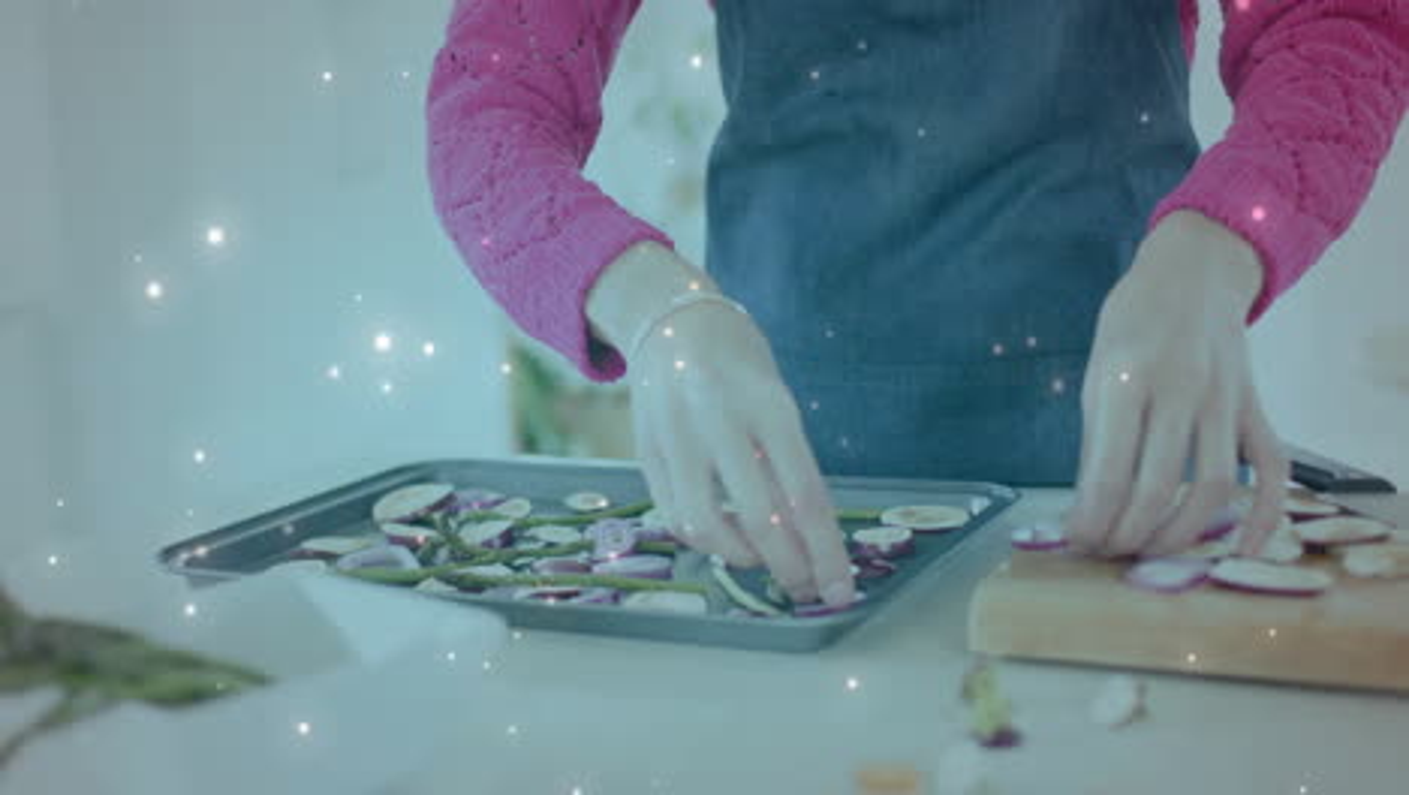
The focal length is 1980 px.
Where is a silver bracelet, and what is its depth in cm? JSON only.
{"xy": [672, 311], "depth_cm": 97.9}
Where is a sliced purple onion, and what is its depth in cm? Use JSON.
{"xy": [1341, 531], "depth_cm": 94.6}
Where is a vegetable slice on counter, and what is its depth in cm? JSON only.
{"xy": [1269, 576], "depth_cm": 87.8}
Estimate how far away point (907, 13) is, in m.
1.29
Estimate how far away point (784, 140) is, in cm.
134.1
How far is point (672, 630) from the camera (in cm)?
89.9
